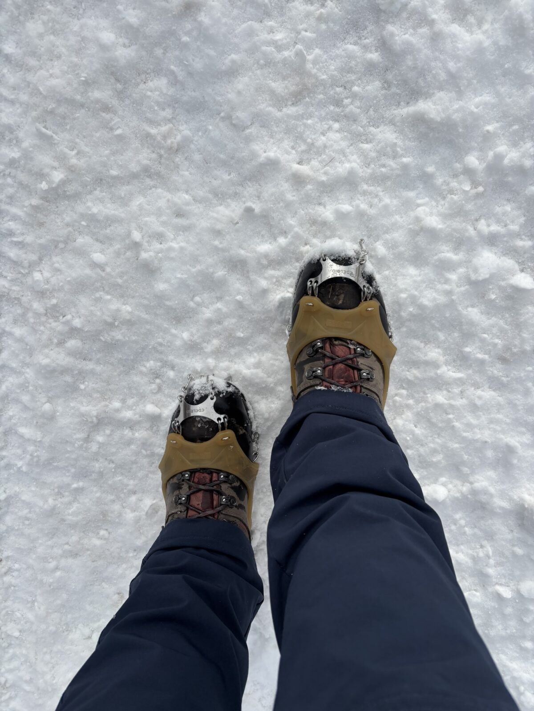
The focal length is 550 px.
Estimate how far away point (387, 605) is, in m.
0.389
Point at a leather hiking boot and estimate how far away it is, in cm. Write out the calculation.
Position in the image: (339, 329)
Edge pixels: (333, 255), (345, 390)
Size in pixels = sqrt((345 - 333)**2 + (390 - 255)**2) = 136 px
Actual size ~ 15.4 cm
Depth = focal length * actual size / size in pixels = 550 * 15.4 / 136 = 62.3 cm
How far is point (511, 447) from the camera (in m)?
0.634
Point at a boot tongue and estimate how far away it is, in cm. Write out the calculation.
Position in the image: (340, 368)
Edge pixels: (331, 338), (354, 392)
Size in pixels = sqrt((354 - 331)**2 + (392 - 338)**2) = 59 px
Actual size ~ 6.6 cm
Depth = focal length * actual size / size in pixels = 550 * 6.6 / 59 = 61.5 cm
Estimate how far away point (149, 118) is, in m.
0.613
